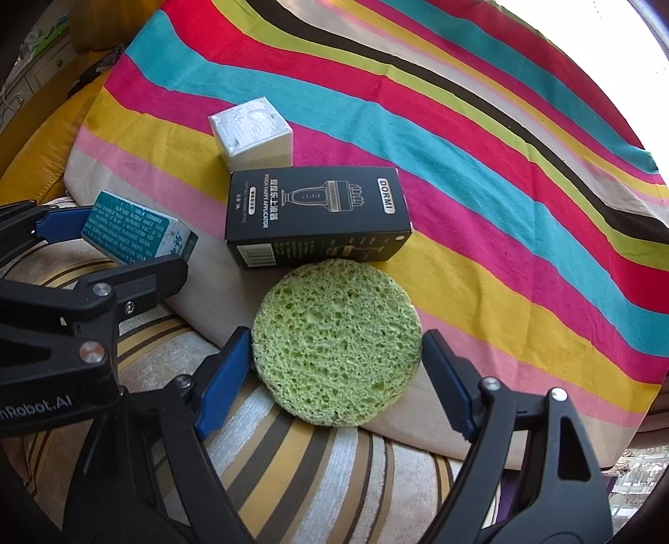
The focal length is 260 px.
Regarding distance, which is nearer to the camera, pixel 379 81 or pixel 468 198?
pixel 468 198

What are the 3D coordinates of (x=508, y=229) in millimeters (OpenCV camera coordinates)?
(135, -24, 171)

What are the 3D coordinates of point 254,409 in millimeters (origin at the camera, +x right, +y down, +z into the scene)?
(-37, 66, 95)

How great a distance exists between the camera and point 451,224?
163mm

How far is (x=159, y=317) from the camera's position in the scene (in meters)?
0.115

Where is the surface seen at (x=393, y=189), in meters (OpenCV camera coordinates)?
(0.026, -0.034, 0.118)

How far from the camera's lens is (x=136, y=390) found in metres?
0.070

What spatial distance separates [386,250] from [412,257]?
0.092 feet

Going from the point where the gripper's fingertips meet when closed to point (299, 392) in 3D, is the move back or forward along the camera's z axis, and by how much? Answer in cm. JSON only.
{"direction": "back", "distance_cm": 3.0}

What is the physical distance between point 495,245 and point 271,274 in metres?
0.155

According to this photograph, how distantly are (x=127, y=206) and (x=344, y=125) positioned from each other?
0.164 metres

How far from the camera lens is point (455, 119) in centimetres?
21.6

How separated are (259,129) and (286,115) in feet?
0.224

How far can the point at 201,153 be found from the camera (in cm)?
16.1

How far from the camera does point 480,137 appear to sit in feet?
0.695

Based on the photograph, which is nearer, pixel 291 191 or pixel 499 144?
pixel 291 191

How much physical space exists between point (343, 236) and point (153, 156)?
176mm

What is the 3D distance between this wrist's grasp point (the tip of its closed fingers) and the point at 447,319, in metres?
0.064

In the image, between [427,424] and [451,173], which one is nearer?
[427,424]

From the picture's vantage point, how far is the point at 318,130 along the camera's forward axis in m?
0.181

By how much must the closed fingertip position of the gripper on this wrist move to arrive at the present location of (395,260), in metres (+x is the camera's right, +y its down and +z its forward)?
(0.032, -0.036, 0.019)

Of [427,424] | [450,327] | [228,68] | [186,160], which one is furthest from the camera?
[228,68]

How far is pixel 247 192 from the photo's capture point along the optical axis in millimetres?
108

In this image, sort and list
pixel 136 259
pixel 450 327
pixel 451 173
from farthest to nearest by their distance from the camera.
pixel 451 173
pixel 450 327
pixel 136 259

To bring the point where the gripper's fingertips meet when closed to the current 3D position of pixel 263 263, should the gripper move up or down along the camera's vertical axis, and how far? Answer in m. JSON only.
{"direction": "up", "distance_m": 0.035}

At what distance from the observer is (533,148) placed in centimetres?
23.2

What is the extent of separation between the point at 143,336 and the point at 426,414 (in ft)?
0.504
